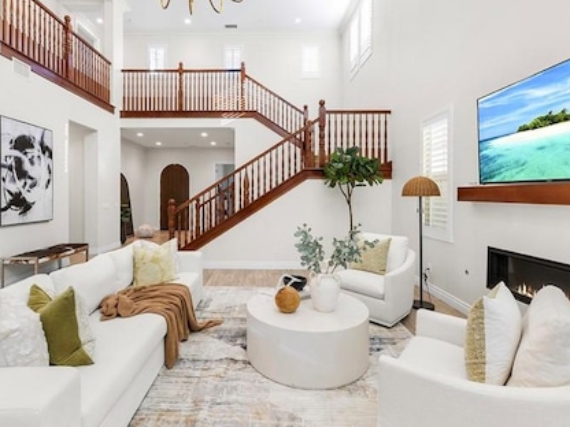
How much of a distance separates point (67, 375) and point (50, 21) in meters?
5.98

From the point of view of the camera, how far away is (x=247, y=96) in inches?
307

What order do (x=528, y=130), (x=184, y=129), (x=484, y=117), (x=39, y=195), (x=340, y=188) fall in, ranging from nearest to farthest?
1. (x=528, y=130)
2. (x=484, y=117)
3. (x=39, y=195)
4. (x=340, y=188)
5. (x=184, y=129)

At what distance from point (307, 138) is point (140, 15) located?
5686 millimetres

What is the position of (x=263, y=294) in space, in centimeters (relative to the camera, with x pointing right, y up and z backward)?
(-22, -75, -329)

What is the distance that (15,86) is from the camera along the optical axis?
4.19 meters

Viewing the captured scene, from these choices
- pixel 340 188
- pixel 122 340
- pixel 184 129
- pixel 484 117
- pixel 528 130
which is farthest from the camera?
pixel 184 129

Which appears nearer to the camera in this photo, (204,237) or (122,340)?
(122,340)

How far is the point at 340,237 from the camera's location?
6.17 meters

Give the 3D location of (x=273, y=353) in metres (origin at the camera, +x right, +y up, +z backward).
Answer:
(-0.10, -0.99, -2.54)

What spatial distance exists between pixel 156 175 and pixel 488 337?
35.0ft

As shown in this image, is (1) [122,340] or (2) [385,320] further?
(2) [385,320]

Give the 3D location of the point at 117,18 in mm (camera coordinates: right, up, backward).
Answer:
(-3603, 4180, -6895)

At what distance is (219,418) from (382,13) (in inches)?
257

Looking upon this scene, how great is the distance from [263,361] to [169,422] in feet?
2.51

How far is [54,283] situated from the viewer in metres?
2.34

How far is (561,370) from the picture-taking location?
144 cm

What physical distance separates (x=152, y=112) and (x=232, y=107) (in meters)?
1.80

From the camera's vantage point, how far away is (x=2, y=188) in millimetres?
3950

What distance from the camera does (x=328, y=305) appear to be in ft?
9.37

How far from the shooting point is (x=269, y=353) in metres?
2.56

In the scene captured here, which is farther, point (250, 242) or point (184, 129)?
point (184, 129)

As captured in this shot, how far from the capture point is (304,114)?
23.3 feet
